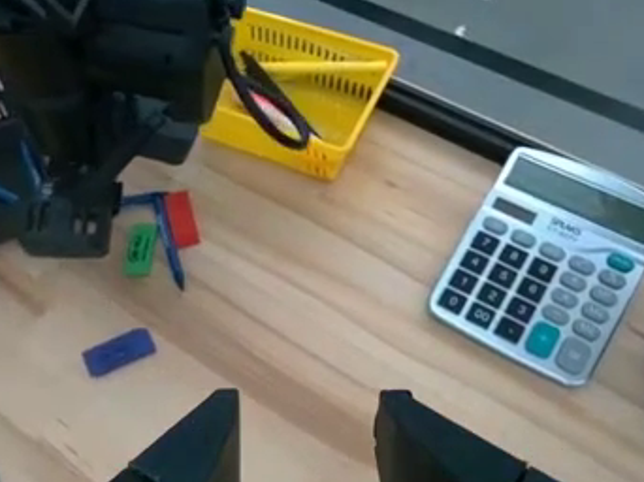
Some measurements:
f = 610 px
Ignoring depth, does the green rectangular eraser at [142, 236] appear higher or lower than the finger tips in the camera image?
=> The green rectangular eraser at [142, 236] is higher in the camera image.
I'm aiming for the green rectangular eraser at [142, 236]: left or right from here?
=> Should be left.
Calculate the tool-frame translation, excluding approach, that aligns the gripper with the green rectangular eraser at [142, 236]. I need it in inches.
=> Go 4.0 inches left and 2.4 inches down.
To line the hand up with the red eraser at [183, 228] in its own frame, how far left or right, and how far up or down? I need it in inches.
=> The gripper should go 2.7 inches left and 2.2 inches down.
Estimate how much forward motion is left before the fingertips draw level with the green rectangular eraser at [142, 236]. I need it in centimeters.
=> 38.3 centimeters ahead.
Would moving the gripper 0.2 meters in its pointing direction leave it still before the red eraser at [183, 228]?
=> Yep
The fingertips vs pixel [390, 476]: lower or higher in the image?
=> The fingertips are higher in the image.
